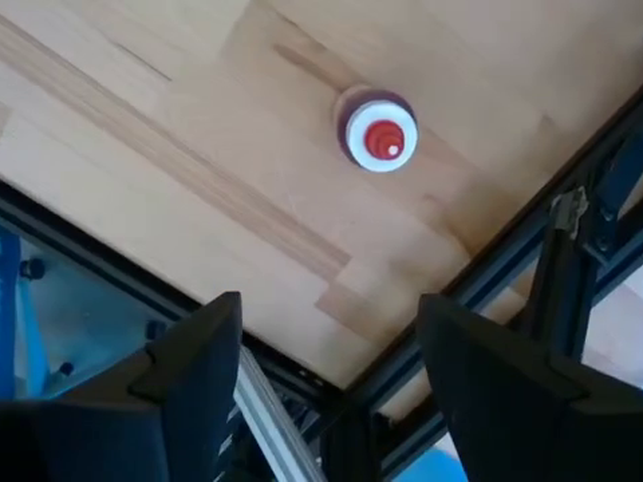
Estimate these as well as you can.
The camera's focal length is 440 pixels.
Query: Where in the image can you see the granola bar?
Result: Not found.
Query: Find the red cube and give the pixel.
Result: No red cube visible.
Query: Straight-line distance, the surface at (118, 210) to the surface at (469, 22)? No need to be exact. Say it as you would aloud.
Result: Ten inches.
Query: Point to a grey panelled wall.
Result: No grey panelled wall in this image.
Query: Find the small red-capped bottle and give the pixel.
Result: (379, 133)
